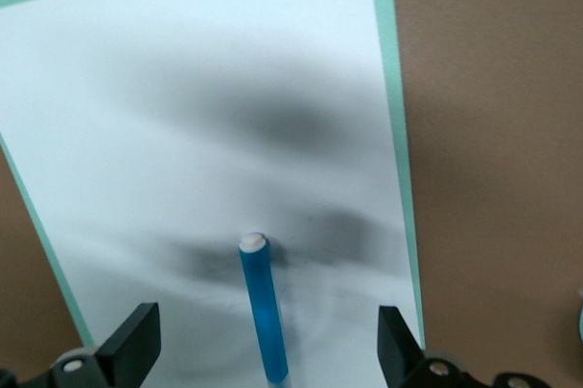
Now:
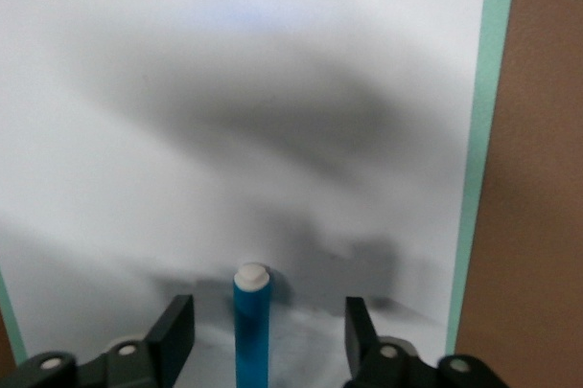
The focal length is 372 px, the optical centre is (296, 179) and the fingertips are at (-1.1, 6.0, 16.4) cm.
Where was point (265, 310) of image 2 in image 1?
[268, 272]
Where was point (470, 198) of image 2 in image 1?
[403, 173]
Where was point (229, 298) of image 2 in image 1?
[239, 263]
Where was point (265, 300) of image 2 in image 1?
[266, 262]
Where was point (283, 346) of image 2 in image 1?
[287, 296]
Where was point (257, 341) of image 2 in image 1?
[266, 299]
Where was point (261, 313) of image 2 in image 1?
[265, 278]
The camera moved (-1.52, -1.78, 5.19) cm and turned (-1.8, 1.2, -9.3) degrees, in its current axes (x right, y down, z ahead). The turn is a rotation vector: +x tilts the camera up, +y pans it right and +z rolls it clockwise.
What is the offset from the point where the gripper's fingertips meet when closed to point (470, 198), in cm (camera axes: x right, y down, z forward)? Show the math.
In image 1: (403, 173)
Lens distortion: small
With the camera's turn undone = (403, 173) rotated by (1.8, -1.2, 9.3) degrees = (395, 178)
Parallax in x = 395 - 470 = -75 px
Pixels from centre = 395 - 296 = 99 px
Depth = (focal length · move right - pixels from centre · move ahead) / parallax = (372 · (-1.52) - 99 · 5.19) / (-75) = (-565.44 - 513.81) / (-75) = -1079.25 / (-75) = 14.4 cm
Right of the camera = (x - centre x) · depth / focal length = (470 - 296) · 14.4 / 372 = 6.7 cm
Down from the camera = (y - centre y) · depth / focal length = (198 - 179) · 14.4 / 372 = 0.7 cm
From the fingertips = (right, down, depth) - fingertips = (6.7, 0.7, 14.4) - (-1.1, 6.0, 16.4) = (7.8, -5.3, -2.0) cm
If I closed now, would that point be between the fingertips? no
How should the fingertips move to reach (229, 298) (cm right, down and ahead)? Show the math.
In image 1: (239, 263)
Lens distortion: small
With the camera's turn undone = (239, 263) rotated by (1.8, -1.2, 9.3) degrees = (220, 240)
Parallax in y = 240 - 298 = -58 px
Pixels from centre = 240 - 179 = 61 px
Depth = (focal length · move down - pixels from centre · move ahead) / parallax = (372 · (-1.78) - 61 · 5.19) / (-58) = (-662.16 - 316.59) / (-58) = -978.75 / (-58) = 16.9 cm
Right of the camera = (x - centre x) · depth / focal length = (229 - 296) · 16.9 / 372 = -3.0 cm
Down from the camera = (y - centre y) · depth / focal length = (298 - 179) · 16.9 / 372 = 5.4 cm
From the fingertips = (right, down, depth) - fingertips = (-3.0, 5.4, 16.9) - (-1.1, 6.0, 16.4) = (-1.9, -0.6, 0.5) cm
If I closed now, would that point be between the fingertips? maybe
